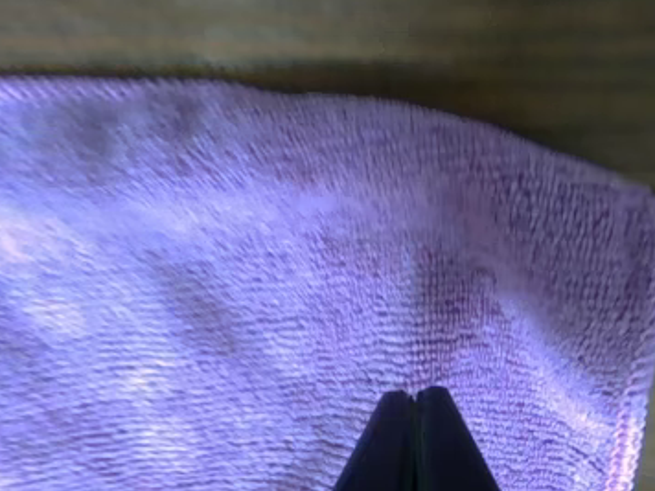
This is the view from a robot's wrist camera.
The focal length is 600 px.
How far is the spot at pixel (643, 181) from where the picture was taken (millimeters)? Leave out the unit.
108
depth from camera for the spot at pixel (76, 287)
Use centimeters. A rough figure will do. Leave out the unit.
13
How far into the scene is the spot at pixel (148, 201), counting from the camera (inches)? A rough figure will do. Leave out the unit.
5
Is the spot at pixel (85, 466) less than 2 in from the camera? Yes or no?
No.
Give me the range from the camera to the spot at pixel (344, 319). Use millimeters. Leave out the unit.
123
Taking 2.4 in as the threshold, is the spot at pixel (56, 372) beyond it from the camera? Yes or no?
Yes.
